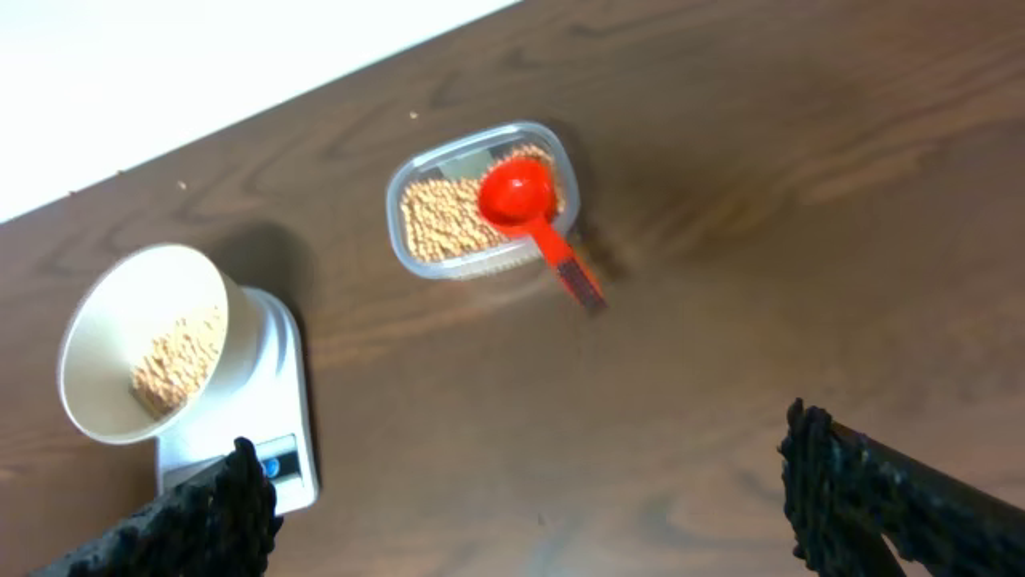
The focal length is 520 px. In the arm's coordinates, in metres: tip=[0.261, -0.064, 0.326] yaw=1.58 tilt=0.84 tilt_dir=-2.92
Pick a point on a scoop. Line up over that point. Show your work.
Scoop: pixel (518, 205)
Spot straight below the gripper: (608, 494)
Offset right in the picture ≈ -0.058 m
Offset up in the picture ≈ 0.227 m
Picture right, in the arm's axes = (cos(yaw), sin(yaw)) = (cos(1.58), sin(1.58)) = (-0.009, 1.000)
Picture up, in the arm's axes = (-sin(yaw), cos(yaw)) = (-1.000, -0.009)
Move = offset right × picture right + offset up × picture up = -0.058 × (-0.009, 1.000) + 0.227 × (-1.000, -0.009) = (-0.226, -0.060) m
New position = tip + move = (0.261, -0.064) + (-0.226, -0.060) = (0.035, -0.124) m
Distance to move = √((-0.226)² + (-0.060)²) = 0.234 m
Lined up before moving (within 0.02 m)? 0.234 ≥ 0.02, so no
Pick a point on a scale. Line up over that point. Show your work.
Scale: pixel (265, 414)
Spot straight below the gripper: (608, 494)
Offset right in the picture ≈ -0.301 m
Offset up in the picture ≈ 0.065 m
Picture right, in the arm's axes = (cos(yaw), sin(yaw)) = (cos(1.58), sin(1.58)) = (-0.009, 1.000)
Picture up, in the arm's axes = (-sin(yaw), cos(yaw)) = (-1.000, -0.009)
Move = offset right × picture right + offset up × picture up = -0.301 × (-0.009, 1.000) + 0.065 × (-1.000, -0.009) = (-0.062, -0.302) m
New position = tip + move = (0.261, -0.064) + (-0.062, -0.302) = (0.199, -0.366) m
Distance to move = √((-0.062)² + (-0.302)²) = 0.308 m
Lined up before moving (within 0.02 m)? 0.308 ≥ 0.02, so no
